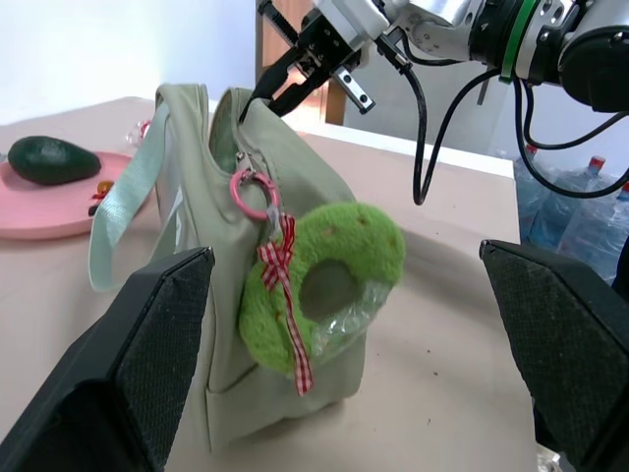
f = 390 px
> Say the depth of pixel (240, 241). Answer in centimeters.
Maybe 15.9 cm.
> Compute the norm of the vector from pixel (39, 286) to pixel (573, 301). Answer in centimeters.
They're about 36.9 cm apart.
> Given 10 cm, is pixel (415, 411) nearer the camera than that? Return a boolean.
false
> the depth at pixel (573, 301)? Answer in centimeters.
6.8 cm.
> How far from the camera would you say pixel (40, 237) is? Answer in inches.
I'd estimate 14.5 in.
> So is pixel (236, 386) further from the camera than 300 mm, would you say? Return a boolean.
false
